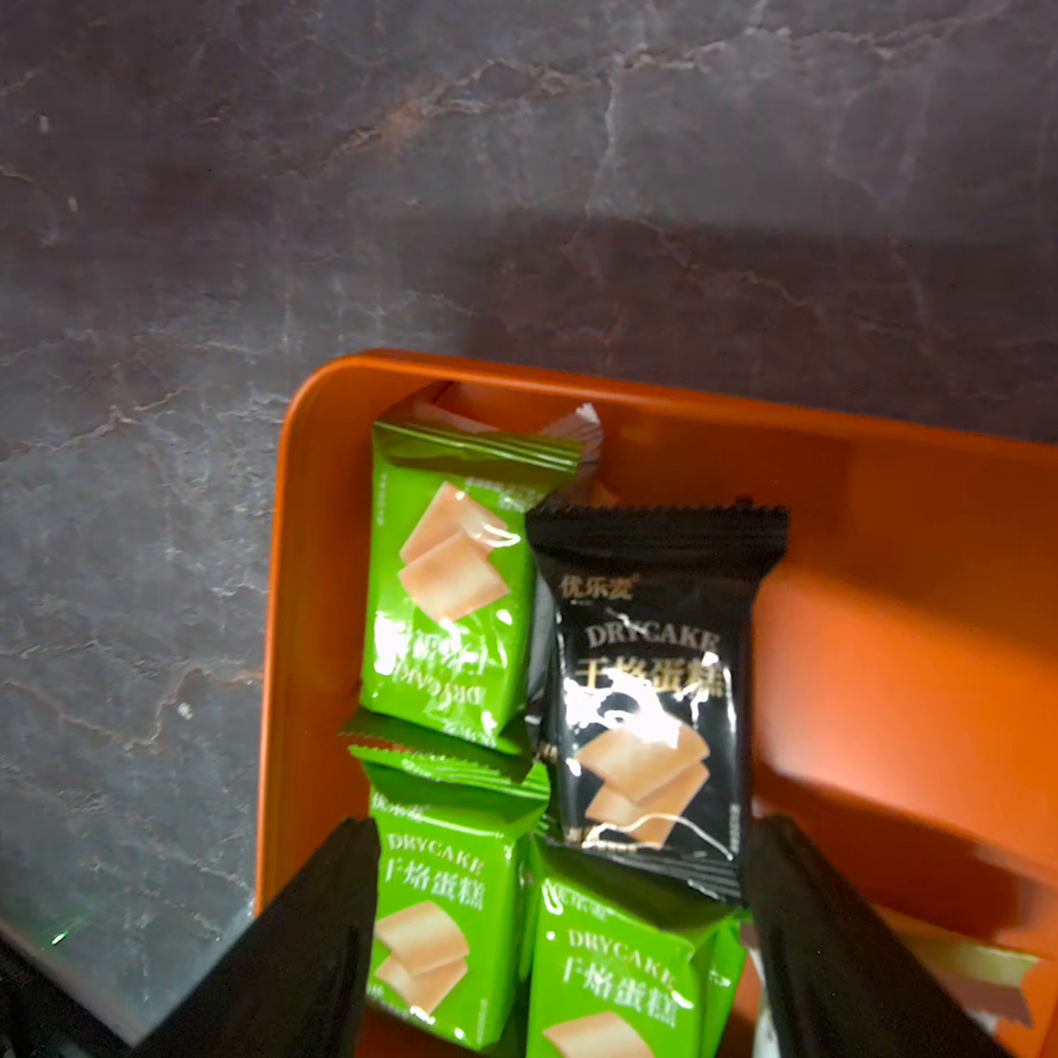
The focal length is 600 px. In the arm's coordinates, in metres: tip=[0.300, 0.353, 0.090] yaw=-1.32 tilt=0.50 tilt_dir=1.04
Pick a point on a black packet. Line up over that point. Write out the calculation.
Black packet: at (640, 711)
Spot straight below the gripper: (625, 743)
Offset right in the image ~ 0.003 m
Offset up in the image ~ 0.008 m
Image right, in the arm's axes = (cos(yaw), sin(yaw)) = (cos(-1.32), sin(-1.32)) = (0.248, -0.969)
Image up, in the arm's axes = (-sin(yaw), cos(yaw)) = (0.969, 0.248)
Move = offset right * image right + offset up * image up = 0.003 * (0.248, -0.969) + 0.008 * (0.969, 0.248) = (0.008, -0.001) m
Goal = tip + move = (0.300, 0.353) + (0.008, -0.001) = (0.308, 0.352) m
Distance to move = sqrt(0.008**2 + (-0.001)**2) = 0.008 m
Lined up already (within 0.02 m)? 0.008 < 0.02, so yes
